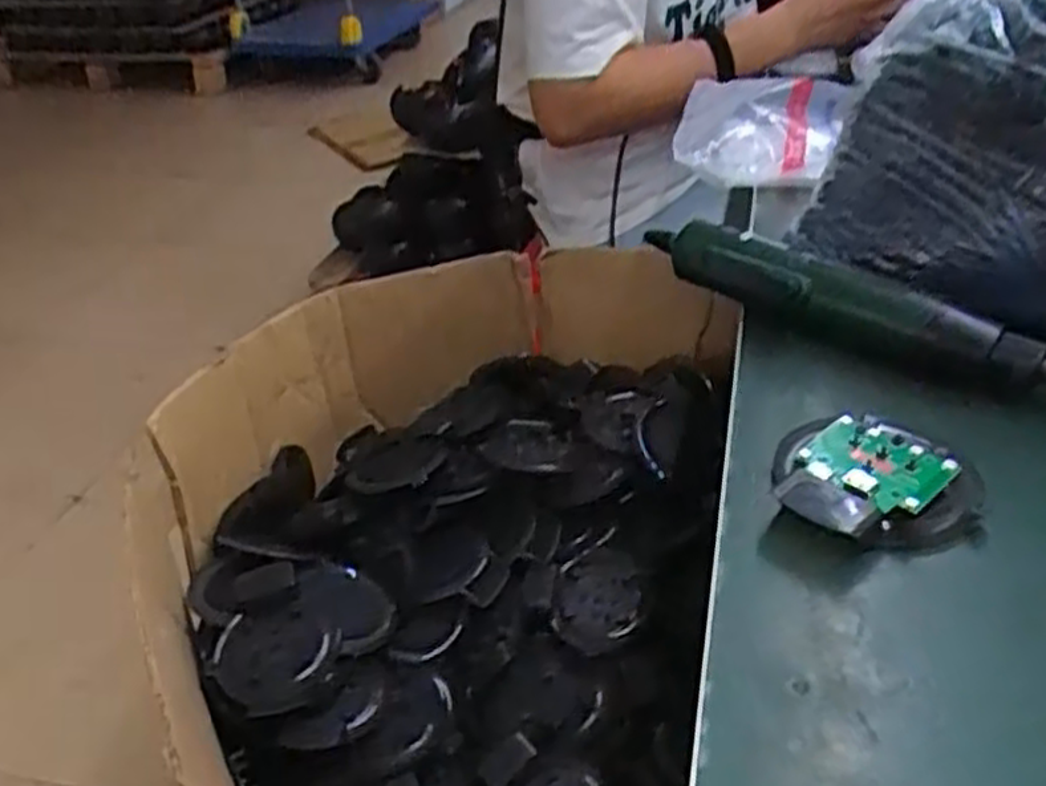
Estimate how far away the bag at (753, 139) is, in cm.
77.3
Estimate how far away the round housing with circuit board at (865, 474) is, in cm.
42.6
